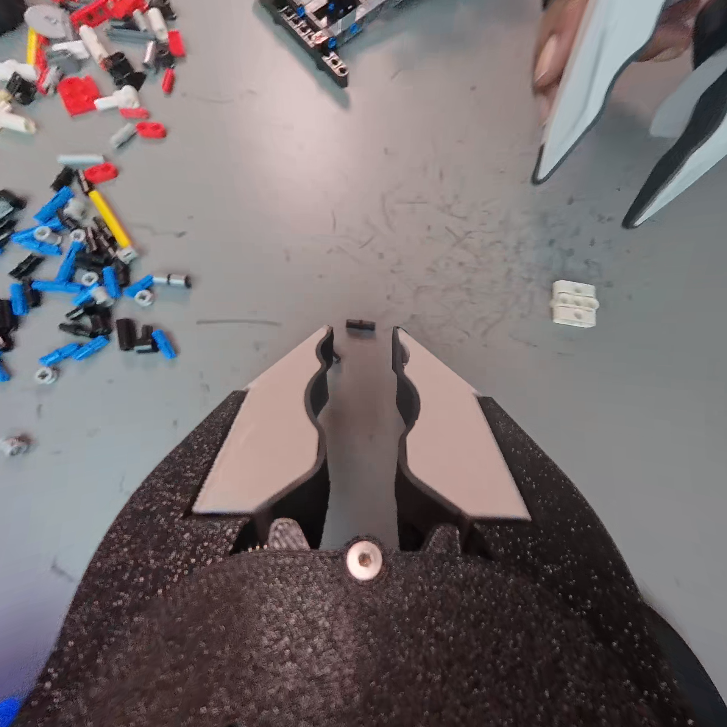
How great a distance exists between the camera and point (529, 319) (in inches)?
7.07

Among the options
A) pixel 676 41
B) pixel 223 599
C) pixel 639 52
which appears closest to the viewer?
pixel 223 599

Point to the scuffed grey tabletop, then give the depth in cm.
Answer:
[255, 189], 18.4 cm

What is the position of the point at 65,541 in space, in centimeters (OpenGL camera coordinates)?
(-13.5, -8.1, -13.8)

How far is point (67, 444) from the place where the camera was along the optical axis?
147 mm

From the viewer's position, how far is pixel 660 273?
192mm

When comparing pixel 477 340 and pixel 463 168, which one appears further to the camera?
pixel 463 168

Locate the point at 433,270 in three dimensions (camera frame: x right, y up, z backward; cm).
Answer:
(4.2, 5.6, -18.2)

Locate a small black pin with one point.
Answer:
(360, 325)

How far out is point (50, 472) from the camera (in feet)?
0.472

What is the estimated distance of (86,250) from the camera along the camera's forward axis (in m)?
0.167

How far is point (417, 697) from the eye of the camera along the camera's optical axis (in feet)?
0.126

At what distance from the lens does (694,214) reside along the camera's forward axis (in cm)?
20.3

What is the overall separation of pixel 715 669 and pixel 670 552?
5.2 cm

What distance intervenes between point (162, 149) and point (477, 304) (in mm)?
211

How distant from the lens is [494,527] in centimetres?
6.1

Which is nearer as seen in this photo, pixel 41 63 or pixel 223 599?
pixel 223 599

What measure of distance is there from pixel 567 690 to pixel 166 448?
166 millimetres

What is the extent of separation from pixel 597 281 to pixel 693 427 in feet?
0.319
